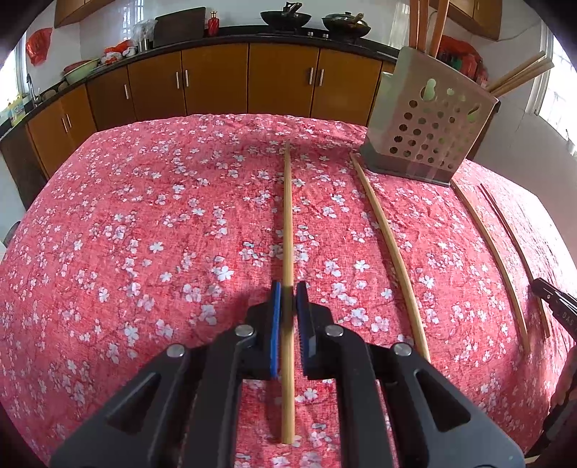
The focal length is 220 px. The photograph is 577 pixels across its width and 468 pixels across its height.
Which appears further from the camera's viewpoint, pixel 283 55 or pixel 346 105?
pixel 346 105

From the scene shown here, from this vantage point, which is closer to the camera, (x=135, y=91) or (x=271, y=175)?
(x=271, y=175)

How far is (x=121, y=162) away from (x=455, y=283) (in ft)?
1.179

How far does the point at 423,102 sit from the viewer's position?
0.486 ft

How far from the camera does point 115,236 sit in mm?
136

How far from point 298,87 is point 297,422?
4.306 feet

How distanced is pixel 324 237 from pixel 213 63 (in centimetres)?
122.3

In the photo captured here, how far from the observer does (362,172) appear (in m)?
0.203

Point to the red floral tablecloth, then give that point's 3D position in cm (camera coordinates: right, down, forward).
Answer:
(144,234), at (-10.7, 0.0, 14.1)

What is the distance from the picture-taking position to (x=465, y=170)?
0.278m

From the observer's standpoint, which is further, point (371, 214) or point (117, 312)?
point (371, 214)

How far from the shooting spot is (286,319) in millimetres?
109

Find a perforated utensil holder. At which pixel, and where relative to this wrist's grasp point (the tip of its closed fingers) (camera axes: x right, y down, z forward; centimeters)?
[429,137], offset (14.7, -13.6, 4.8)

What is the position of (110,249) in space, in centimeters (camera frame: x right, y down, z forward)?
(-13.5, 1.1, 12.9)

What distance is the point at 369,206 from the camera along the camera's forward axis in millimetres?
182

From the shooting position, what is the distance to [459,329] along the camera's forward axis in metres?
0.113

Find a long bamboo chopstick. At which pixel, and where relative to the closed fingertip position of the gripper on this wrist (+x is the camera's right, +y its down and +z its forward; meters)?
(287, 223), offset (0.000, -0.043, 0.024)

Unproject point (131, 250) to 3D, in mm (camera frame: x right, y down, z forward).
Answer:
(-113, 11, 131)

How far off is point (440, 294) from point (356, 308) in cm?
7.2

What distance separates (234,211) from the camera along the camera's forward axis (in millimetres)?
163
